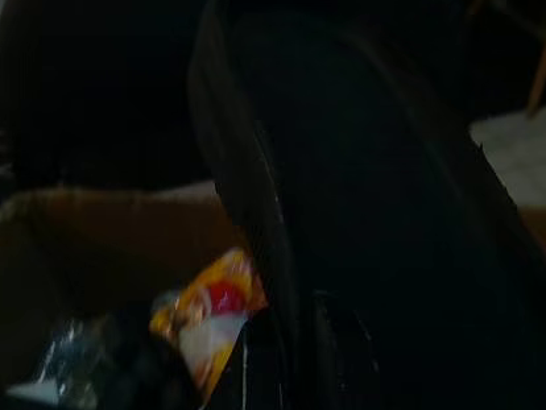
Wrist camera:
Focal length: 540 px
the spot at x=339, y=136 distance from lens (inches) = 6.2
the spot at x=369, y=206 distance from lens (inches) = 5.7
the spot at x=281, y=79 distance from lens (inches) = 6.4
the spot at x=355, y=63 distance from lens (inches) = 6.8
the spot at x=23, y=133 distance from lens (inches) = 19.5
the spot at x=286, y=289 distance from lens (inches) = 3.8
